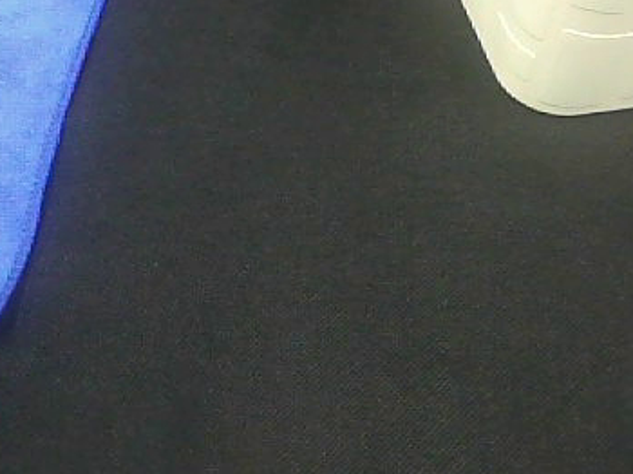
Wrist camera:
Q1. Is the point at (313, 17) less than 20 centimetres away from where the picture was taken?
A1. no

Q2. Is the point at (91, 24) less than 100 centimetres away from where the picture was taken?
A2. yes

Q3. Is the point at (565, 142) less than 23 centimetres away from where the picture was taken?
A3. no

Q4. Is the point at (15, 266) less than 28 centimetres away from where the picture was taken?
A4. no

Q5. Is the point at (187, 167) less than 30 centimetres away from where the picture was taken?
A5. no

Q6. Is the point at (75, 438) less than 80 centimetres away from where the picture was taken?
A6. yes

